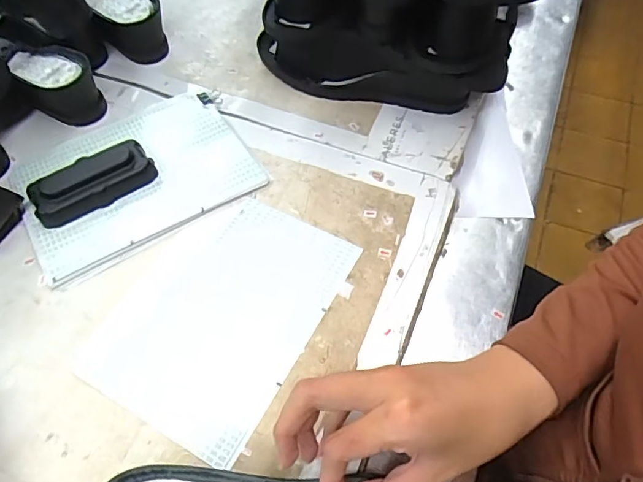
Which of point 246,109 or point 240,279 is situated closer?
point 240,279

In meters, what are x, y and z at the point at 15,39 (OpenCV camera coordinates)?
(-0.367, -0.242, 0.574)

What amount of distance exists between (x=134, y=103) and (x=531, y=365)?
0.467m

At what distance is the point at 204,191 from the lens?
0.450 m

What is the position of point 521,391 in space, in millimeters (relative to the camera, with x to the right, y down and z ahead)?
(121, 91, 290)

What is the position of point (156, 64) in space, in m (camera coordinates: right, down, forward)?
(-0.192, -0.206, 0.559)

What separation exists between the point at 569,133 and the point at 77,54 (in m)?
1.486

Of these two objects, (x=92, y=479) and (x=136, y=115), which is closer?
(x=92, y=479)

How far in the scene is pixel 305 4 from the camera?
18.47 inches

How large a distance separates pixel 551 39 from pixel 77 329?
0.624 metres

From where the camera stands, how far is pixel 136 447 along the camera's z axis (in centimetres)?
33.8

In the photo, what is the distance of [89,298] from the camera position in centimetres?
39.9

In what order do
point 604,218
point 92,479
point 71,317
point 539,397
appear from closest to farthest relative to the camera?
point 539,397 < point 92,479 < point 71,317 < point 604,218

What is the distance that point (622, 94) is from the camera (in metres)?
1.635

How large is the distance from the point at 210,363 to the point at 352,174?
0.219 m

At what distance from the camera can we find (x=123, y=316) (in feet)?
1.285

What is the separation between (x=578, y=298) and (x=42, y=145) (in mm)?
515

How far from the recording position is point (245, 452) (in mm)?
334

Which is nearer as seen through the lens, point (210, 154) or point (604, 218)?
point (210, 154)

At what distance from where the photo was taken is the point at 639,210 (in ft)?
4.549

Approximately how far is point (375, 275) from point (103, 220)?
0.248m

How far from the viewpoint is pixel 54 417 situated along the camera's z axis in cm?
34.8

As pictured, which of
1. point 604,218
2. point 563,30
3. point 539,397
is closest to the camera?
point 539,397
